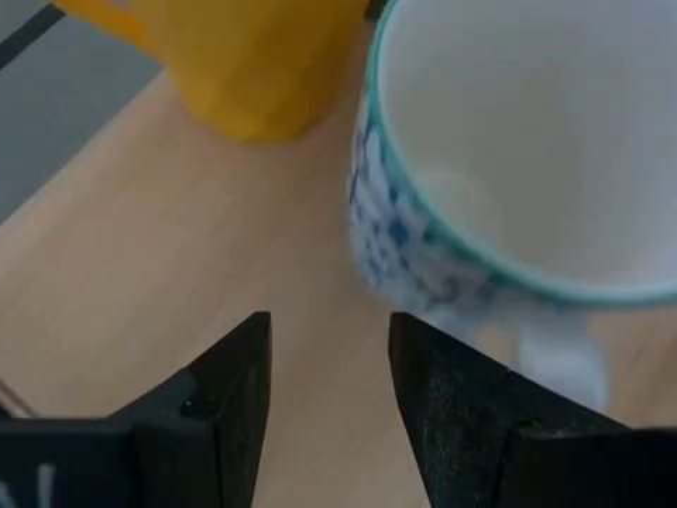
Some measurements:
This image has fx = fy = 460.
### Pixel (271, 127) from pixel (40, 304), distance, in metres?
about 0.115 m

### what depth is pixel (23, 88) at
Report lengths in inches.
about 49.5 in

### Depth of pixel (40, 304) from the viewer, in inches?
about 6.6 in

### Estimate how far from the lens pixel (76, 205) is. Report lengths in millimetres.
about 178 mm

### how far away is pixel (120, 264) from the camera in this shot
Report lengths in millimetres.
about 175 mm

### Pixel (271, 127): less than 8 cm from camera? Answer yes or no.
no

